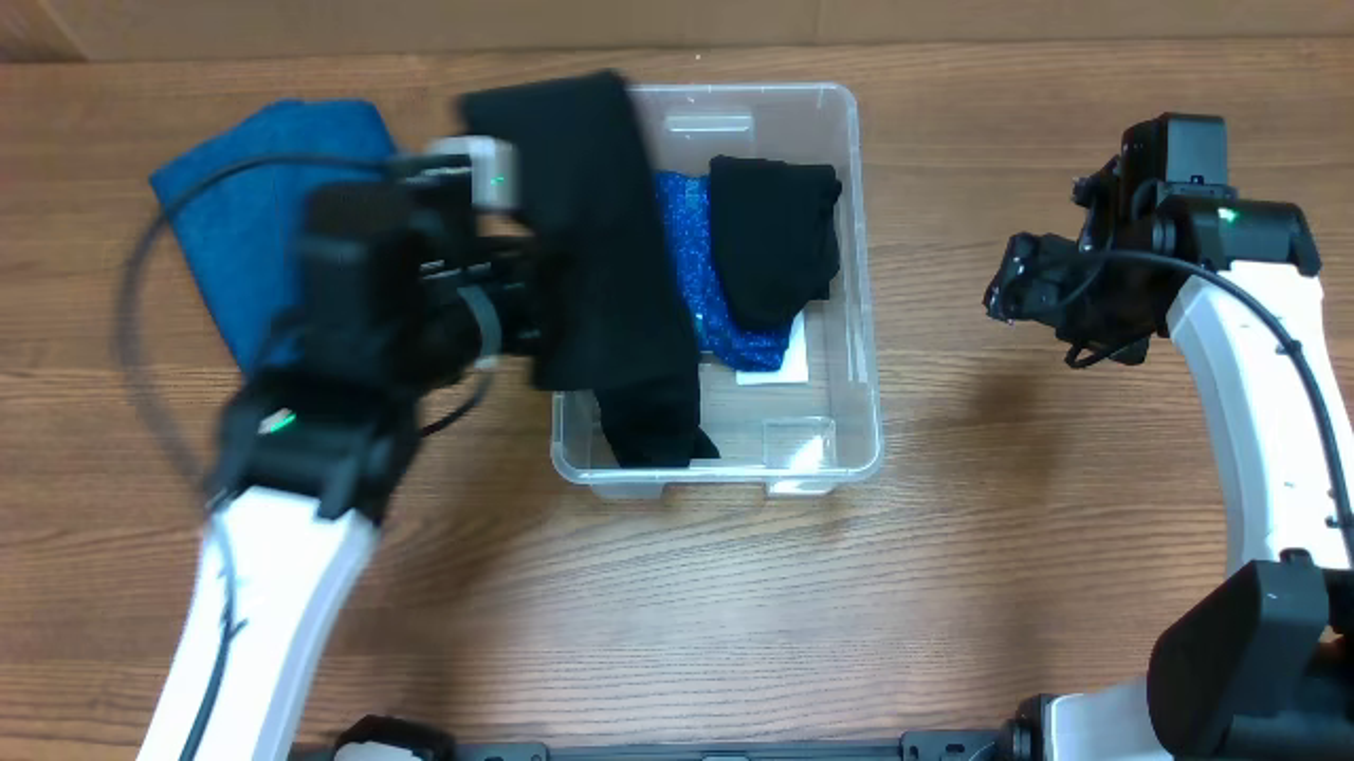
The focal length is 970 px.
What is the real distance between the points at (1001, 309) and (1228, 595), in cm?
33.4
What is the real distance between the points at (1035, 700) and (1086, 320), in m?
0.28
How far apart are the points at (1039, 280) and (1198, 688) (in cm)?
33.8
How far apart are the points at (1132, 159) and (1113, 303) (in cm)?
9.5
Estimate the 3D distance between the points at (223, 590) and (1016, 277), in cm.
57.5
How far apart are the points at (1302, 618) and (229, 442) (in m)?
0.48
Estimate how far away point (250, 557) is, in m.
0.43
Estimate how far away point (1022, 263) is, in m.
0.73
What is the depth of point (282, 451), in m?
0.44
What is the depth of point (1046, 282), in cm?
71.0
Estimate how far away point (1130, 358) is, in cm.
73.7
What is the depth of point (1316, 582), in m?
0.41
